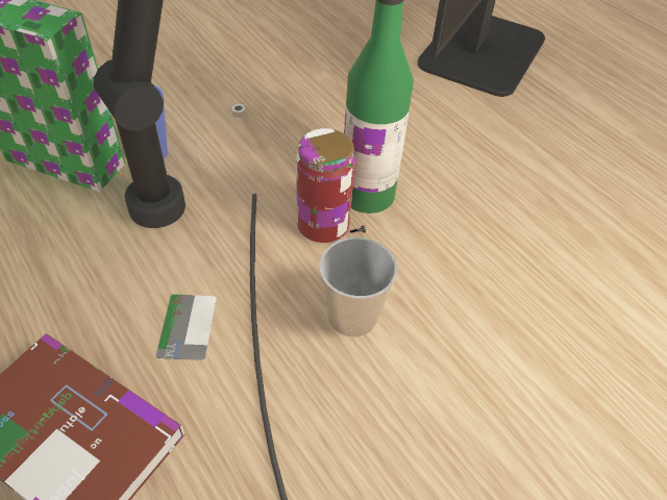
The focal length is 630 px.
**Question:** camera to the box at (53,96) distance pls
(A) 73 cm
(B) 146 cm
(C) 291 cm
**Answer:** (A) 73 cm

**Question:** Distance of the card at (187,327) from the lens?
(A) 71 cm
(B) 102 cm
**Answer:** (A) 71 cm

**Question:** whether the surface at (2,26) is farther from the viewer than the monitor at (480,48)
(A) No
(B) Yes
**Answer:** (A) No

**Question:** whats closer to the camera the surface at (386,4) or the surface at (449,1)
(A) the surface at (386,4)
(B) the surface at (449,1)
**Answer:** (A) the surface at (386,4)

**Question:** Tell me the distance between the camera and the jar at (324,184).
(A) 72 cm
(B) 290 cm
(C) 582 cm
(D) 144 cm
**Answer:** (A) 72 cm

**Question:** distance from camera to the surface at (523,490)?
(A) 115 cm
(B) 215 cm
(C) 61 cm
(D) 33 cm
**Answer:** (C) 61 cm

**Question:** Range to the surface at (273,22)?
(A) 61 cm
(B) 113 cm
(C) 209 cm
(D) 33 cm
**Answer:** (B) 113 cm

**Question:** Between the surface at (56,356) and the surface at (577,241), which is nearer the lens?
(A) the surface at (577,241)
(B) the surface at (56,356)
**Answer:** (B) the surface at (56,356)

